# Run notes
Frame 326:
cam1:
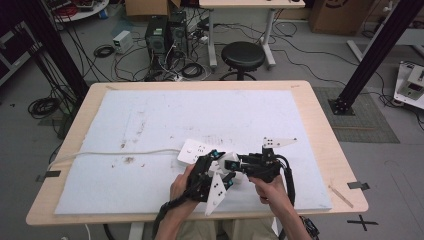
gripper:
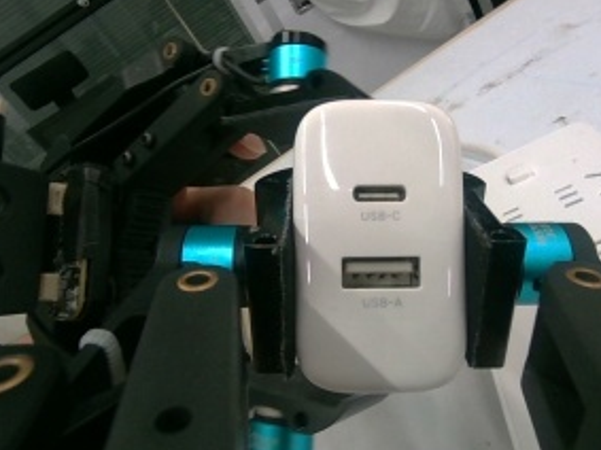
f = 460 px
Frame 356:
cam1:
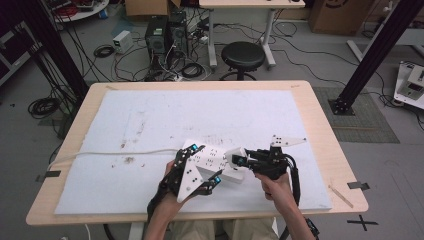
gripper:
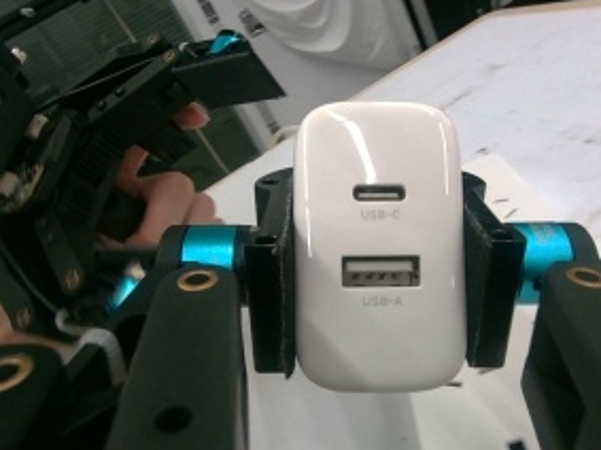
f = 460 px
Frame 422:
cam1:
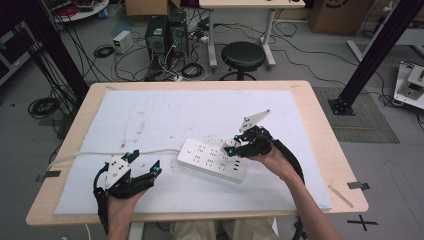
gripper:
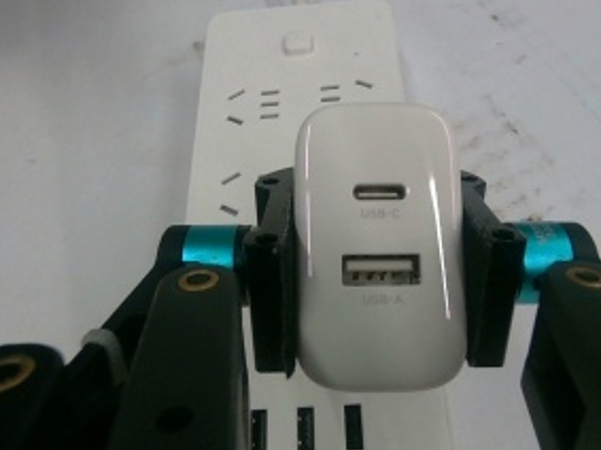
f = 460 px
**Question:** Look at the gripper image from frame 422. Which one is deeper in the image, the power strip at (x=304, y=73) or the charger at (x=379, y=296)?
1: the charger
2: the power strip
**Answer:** 2: the power strip

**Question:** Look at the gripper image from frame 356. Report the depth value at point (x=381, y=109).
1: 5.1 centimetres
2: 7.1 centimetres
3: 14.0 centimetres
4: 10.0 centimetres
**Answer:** 4: 10.0 centimetres

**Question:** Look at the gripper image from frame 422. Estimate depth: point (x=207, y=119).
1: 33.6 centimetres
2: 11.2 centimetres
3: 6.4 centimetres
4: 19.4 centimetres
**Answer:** 4: 19.4 centimetres

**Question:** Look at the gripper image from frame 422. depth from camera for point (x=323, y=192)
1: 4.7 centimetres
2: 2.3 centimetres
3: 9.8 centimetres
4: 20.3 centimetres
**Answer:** 3: 9.8 centimetres

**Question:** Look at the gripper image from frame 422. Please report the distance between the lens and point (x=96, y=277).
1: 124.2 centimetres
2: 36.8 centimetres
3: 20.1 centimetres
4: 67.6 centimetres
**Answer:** 3: 20.1 centimetres

